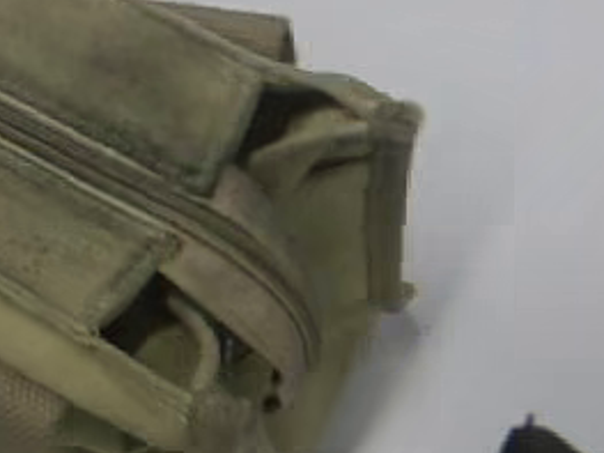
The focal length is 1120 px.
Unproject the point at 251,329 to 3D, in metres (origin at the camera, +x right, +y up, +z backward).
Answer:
(-0.012, -0.025, -0.271)

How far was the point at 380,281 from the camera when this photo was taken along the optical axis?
0.351 m

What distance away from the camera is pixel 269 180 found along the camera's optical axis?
0.948 feet

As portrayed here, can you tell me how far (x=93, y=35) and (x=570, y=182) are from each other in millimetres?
262

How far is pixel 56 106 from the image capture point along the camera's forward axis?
26.3 cm

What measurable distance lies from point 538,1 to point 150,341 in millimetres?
329

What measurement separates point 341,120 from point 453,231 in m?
0.188

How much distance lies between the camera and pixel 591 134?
0.485m

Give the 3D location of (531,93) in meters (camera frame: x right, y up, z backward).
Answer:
(0.098, 0.057, -0.497)

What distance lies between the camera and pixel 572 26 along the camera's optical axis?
516 mm

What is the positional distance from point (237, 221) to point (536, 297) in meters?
0.207

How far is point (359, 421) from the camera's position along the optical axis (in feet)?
1.377

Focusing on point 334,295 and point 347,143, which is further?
point 334,295

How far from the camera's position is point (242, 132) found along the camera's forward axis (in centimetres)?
26.5

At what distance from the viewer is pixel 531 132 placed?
487mm

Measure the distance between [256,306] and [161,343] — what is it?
1.13 inches

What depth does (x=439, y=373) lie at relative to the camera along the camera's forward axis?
0.430m

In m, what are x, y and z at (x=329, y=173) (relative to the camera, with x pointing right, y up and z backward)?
(0.007, 0.014, -0.302)

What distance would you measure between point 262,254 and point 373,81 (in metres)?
0.238
